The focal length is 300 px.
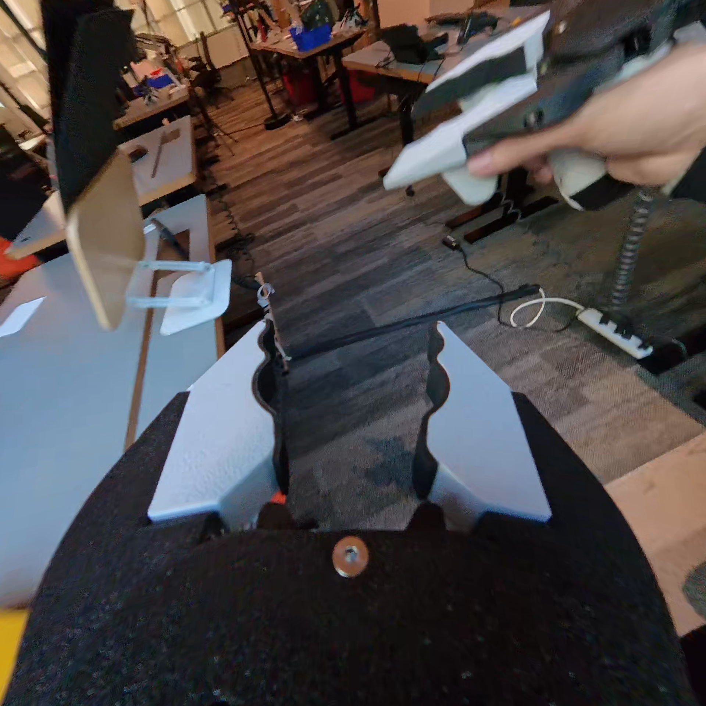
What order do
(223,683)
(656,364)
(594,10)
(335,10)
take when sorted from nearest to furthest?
(223,683) → (594,10) → (656,364) → (335,10)

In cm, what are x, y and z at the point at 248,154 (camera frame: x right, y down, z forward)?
(-134.0, -253.8, 378.2)

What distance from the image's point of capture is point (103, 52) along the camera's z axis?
417 mm

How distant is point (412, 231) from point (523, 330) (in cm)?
101.2

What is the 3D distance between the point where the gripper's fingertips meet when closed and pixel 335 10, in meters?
3.963

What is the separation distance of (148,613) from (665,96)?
0.263 metres

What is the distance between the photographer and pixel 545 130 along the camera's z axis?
16.7cm

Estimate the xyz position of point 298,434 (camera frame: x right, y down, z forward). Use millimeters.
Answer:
(-230, 344, 1258)

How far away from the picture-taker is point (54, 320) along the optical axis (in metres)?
0.850

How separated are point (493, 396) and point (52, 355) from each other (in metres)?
1.021

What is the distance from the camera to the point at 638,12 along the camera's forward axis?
0.132 metres

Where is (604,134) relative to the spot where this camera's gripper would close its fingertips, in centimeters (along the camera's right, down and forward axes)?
(13.6, -10.3, 0.7)

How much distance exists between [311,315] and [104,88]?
4.107ft

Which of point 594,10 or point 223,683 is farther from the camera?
point 594,10

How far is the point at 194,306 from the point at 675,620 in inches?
53.12

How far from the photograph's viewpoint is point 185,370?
58.5 centimetres

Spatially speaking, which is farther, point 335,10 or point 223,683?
point 335,10

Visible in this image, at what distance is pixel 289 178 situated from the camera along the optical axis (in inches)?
117.57

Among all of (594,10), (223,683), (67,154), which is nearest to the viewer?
(223,683)

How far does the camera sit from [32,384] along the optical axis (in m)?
0.681

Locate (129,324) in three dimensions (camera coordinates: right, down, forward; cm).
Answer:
(-55.2, -7.0, 73.3)

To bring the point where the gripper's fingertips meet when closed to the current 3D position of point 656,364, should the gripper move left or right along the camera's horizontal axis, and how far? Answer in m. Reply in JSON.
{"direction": "right", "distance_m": 1.076}

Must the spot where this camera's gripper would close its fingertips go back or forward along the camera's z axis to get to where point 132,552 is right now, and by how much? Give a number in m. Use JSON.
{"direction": "back", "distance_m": 0.099}

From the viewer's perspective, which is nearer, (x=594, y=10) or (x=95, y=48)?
(x=594, y=10)

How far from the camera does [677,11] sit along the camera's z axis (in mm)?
128

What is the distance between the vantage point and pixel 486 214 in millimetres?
1827

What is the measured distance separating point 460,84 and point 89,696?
326 millimetres
